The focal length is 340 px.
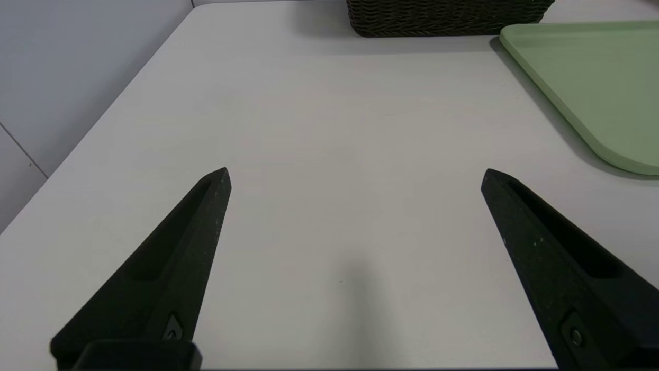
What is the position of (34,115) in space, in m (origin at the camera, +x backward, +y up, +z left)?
(-0.276, 0.057, 0.241)

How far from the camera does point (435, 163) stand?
262 mm

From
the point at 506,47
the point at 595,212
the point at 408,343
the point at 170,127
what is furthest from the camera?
the point at 506,47

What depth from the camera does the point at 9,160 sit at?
0.255 metres

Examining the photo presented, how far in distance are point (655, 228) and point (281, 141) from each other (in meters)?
0.264

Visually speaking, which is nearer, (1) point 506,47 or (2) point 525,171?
(2) point 525,171

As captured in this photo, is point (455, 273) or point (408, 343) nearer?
point (408, 343)

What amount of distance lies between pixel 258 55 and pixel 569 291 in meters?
0.402

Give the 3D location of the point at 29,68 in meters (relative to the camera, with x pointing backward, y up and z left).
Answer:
(-0.272, 0.094, 0.241)

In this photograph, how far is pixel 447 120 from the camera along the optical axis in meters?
0.302

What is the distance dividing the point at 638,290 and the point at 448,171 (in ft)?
0.625

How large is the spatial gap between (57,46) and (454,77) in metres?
0.377

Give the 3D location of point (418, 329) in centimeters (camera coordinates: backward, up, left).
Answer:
(-17.3, -7.4, -4.6)

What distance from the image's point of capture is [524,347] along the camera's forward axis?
165 millimetres

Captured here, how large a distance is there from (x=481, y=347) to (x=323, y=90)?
0.263m

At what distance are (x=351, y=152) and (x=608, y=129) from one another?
0.217 meters

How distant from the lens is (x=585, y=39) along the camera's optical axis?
410mm

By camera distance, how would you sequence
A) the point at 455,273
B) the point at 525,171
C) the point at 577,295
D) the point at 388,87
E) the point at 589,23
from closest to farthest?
1. the point at 577,295
2. the point at 455,273
3. the point at 525,171
4. the point at 388,87
5. the point at 589,23

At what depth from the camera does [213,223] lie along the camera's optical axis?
103 millimetres

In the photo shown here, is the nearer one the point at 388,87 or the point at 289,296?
the point at 289,296

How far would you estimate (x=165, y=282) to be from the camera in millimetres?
71

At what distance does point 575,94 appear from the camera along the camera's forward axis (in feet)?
1.060

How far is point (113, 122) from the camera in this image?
318 mm
